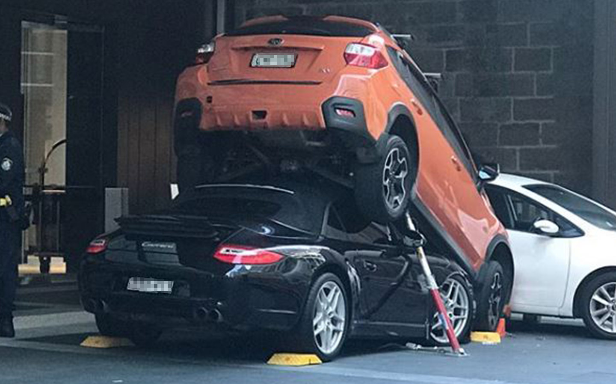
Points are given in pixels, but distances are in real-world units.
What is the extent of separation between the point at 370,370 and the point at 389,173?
1.77 m

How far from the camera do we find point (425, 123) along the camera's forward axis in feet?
39.2

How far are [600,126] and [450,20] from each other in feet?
8.43

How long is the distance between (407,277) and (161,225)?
228 centimetres

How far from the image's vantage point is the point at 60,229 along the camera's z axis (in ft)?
57.9

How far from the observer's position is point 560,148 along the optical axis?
1806cm

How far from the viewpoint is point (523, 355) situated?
38.4ft

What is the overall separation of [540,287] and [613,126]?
497 centimetres

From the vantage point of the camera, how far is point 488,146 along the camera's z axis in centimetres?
1844

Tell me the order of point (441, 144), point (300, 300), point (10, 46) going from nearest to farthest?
point (300, 300) < point (441, 144) < point (10, 46)

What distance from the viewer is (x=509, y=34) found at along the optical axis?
18328 mm

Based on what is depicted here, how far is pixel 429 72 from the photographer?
18344 millimetres

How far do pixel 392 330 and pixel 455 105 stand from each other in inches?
307

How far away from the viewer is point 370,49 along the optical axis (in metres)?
11.2

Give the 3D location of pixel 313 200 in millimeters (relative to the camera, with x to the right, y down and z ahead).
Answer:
(43, 65, 10898)

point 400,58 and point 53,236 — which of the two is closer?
point 400,58

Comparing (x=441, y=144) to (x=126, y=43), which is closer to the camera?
(x=441, y=144)

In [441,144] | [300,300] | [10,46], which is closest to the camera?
[300,300]

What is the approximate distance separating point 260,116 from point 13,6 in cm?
616

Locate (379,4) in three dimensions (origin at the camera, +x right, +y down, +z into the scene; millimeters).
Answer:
(1008, -2652, 19219)

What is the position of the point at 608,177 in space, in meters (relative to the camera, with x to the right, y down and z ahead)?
(3.92, -0.18, 17.73)

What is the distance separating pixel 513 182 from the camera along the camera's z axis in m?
14.1

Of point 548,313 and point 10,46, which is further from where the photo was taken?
point 10,46
